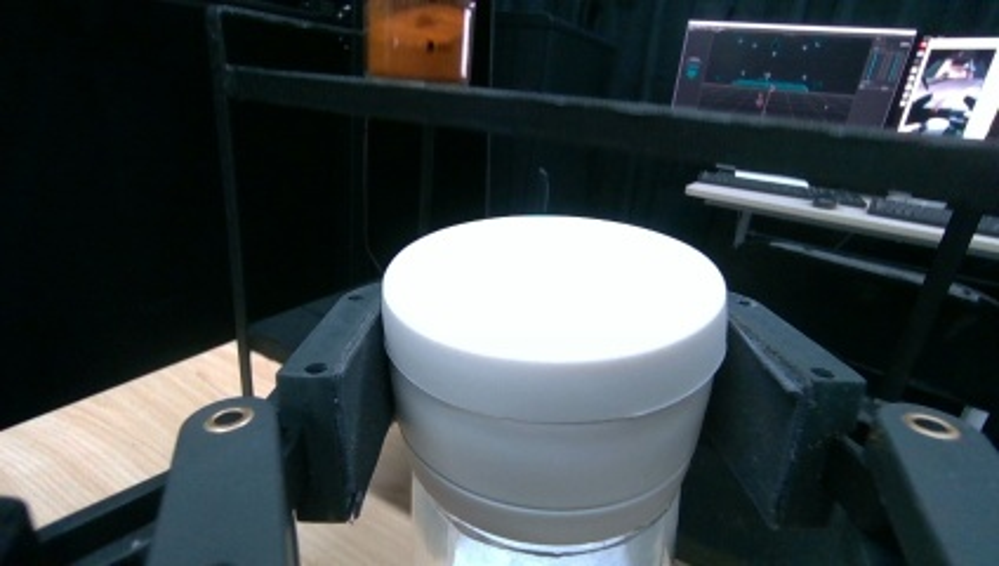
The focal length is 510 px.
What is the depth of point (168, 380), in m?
0.458
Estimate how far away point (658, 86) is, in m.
1.905
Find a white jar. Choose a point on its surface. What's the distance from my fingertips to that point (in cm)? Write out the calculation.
Where the fingertips would meet: pixel (539, 312), depth ≈ 11.2 cm
White jar: pixel (554, 366), depth ≈ 6.4 cm
Ahead = object depth - fingertip depth = 6.4 - 11.2 = -4.8 cm
Right of the fingertips ≈ -0.2 cm
Down from the fingertips ≈ 0.4 cm
Total distance = sqrt(ahead^2 + right^2 + down^2) = sqrt((-4.8)^2 + (-0.2)^2 + 0.4^2) = 4.8 cm
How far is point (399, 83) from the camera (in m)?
0.220
